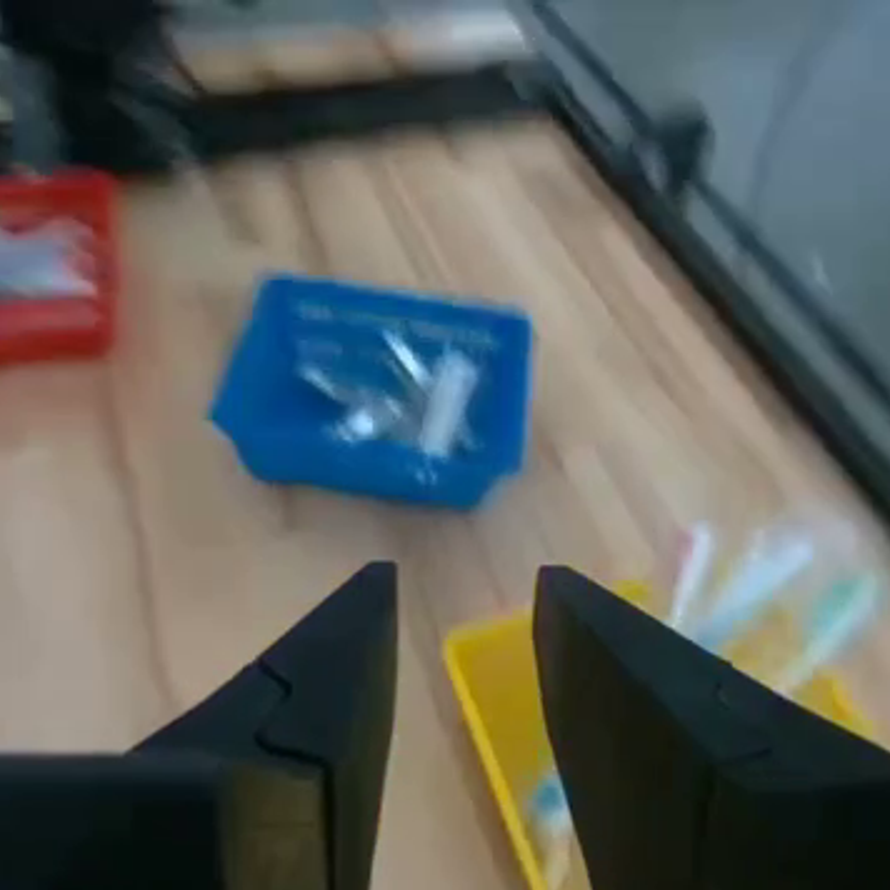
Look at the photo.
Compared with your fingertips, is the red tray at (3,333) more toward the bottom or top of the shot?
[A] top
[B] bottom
A

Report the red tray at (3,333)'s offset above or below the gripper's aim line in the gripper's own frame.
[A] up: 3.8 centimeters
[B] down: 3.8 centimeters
B

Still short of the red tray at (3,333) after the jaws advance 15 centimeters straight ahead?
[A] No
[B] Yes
B

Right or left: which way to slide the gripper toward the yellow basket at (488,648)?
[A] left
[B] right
B

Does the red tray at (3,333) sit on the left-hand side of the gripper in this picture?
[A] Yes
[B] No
A

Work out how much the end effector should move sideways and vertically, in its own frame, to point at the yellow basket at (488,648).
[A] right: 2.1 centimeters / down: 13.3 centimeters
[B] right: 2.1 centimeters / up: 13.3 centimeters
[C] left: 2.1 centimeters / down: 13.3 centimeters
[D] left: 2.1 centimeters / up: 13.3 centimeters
A

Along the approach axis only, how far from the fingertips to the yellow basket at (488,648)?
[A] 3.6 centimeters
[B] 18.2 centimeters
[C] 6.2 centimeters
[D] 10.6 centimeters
B

